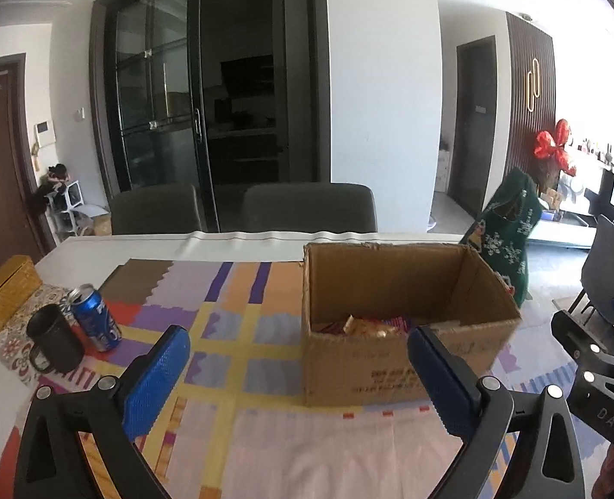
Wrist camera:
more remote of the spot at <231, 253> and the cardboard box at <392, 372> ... spot at <231, 253>
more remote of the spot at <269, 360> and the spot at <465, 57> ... spot at <465, 57>
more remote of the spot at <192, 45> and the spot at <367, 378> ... spot at <192, 45>
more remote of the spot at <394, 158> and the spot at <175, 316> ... spot at <394, 158>
